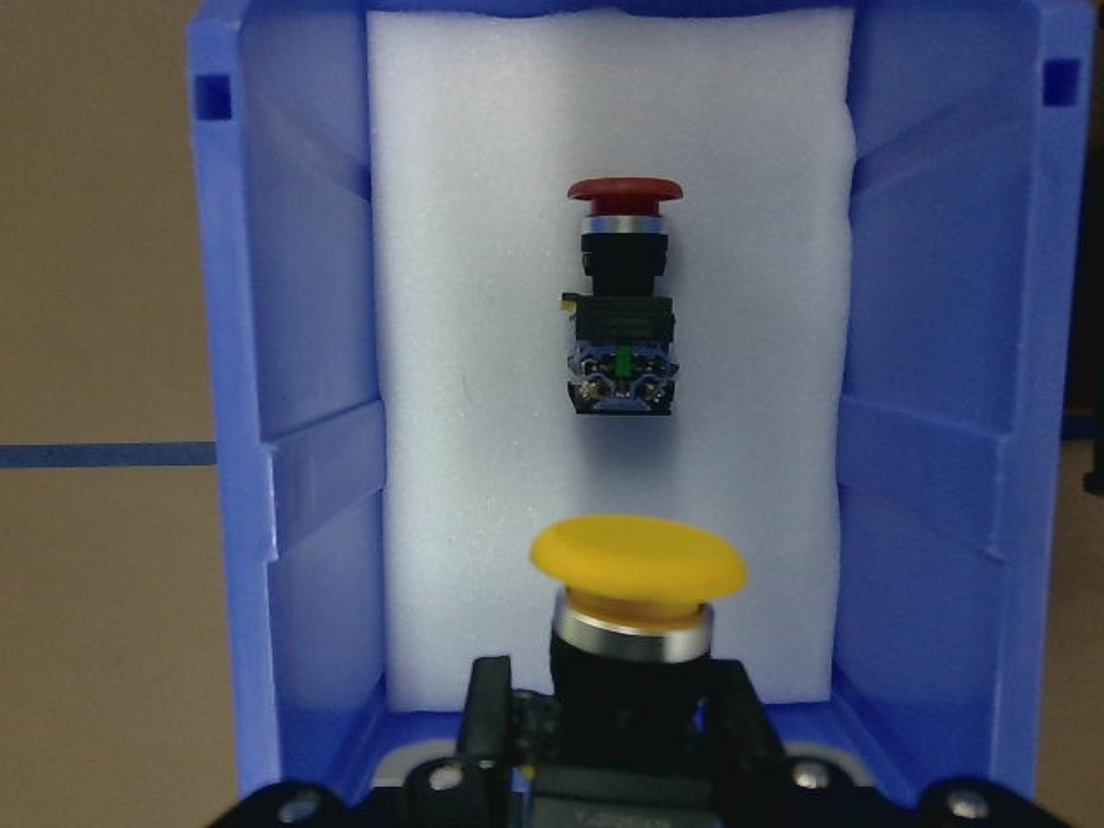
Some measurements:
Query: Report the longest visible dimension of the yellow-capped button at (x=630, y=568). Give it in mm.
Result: Looks like 39 mm.
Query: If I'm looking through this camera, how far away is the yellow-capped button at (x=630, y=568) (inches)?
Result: Maybe 5.5 in.
